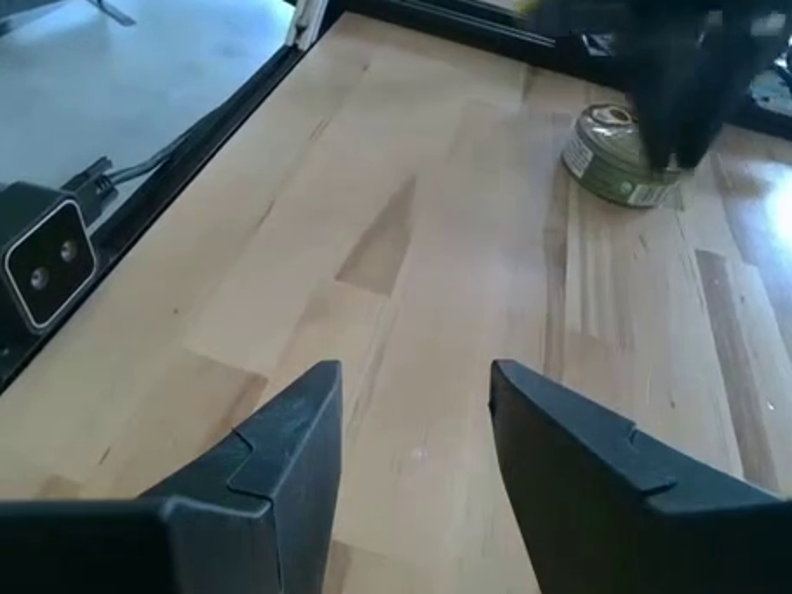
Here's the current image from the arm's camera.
Is the can right of the gripper or left of it?
(A) right (B) left
-> (A)
In the eye-in-hand camera, how far vertically is the can from the gripper's approach line? Report lengths in mm.
-> 5 mm up
Forward distance along the tool axis, fingertips to the can?
(A) 296 mm (B) 174 mm (C) 102 mm
-> (A)
